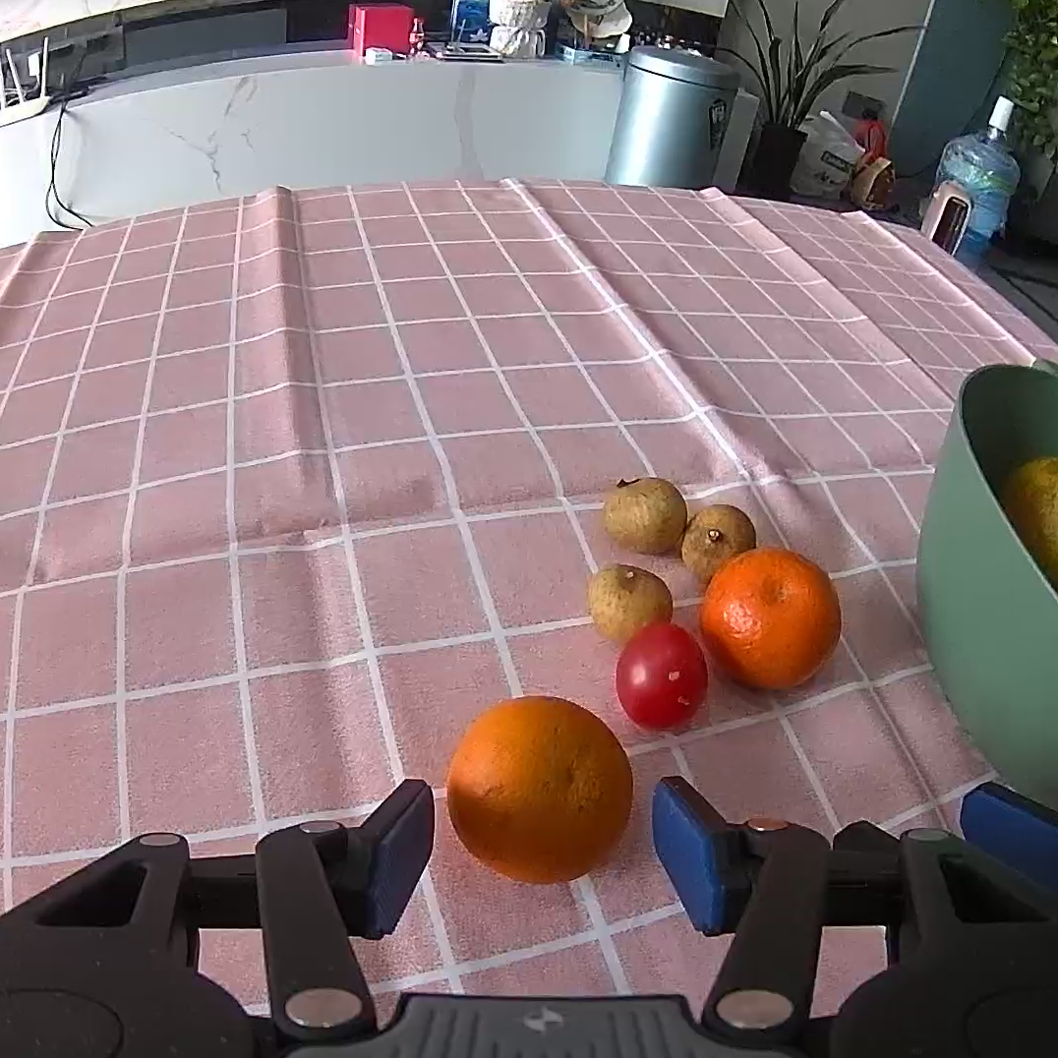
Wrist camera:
Query: For a two-finger grasp, how wide is the cherry tomato at column 662, row 675? Report lengths in inches. Answer in JSON.
Result: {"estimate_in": 1.0}
Query: How far is the counter at column 390, row 125 from me, looking through this camera? Report lengths in inches. Answer in JSON.
Result: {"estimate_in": 51.0}
Query: What depth does the camera see the cherry tomato at column 662, row 675 at? Report lengths in inches. Answer in JSON.
Result: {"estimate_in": 7.6}
